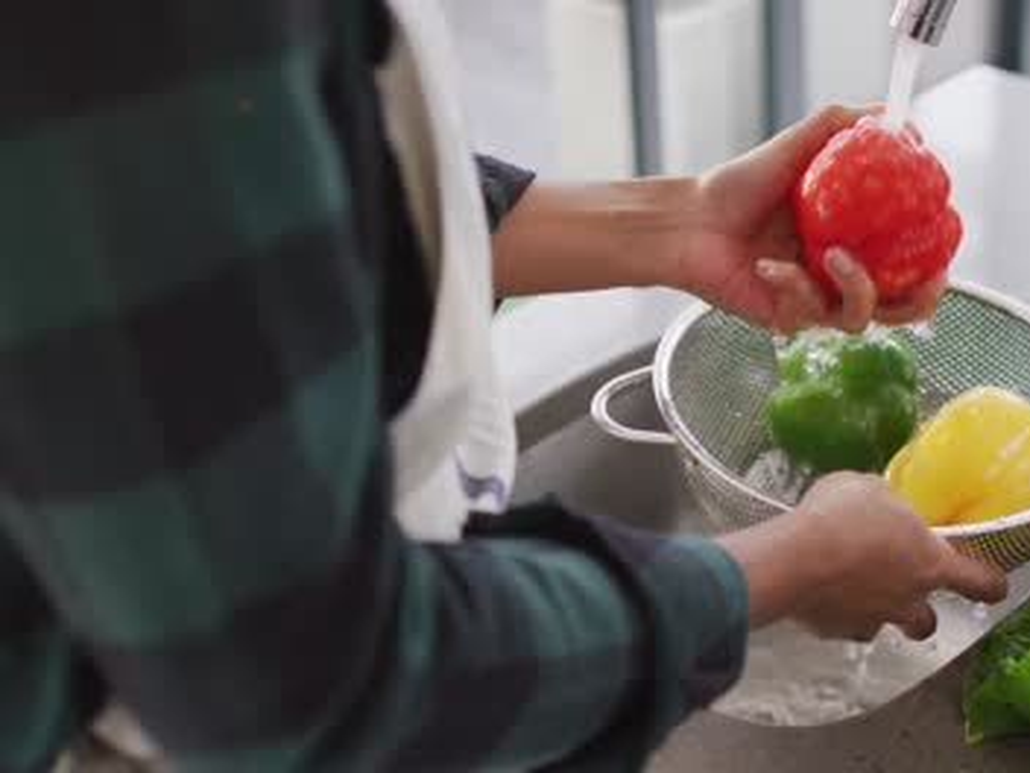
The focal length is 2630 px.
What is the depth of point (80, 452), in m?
0.877
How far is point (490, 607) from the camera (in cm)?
98.3
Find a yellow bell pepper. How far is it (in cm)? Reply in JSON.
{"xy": [978, 461], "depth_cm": 134.2}
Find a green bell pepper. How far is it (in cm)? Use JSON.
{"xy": [844, 399], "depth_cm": 139.3}
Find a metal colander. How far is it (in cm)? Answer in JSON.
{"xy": [949, 367], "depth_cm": 148.3}
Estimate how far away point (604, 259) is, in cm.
133.9
